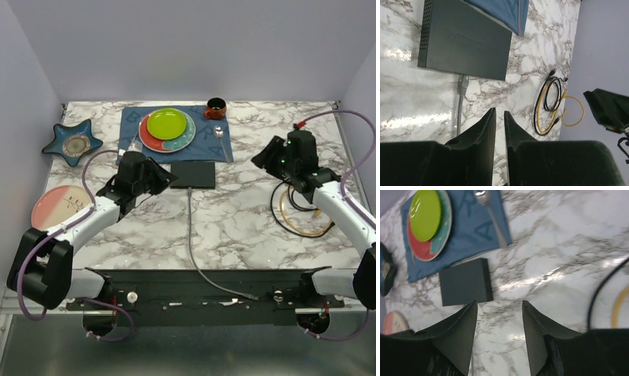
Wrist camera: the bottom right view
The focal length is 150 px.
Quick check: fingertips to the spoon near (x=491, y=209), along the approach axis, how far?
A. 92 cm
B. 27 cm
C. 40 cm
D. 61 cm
B
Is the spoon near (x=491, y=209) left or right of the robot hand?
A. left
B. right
A
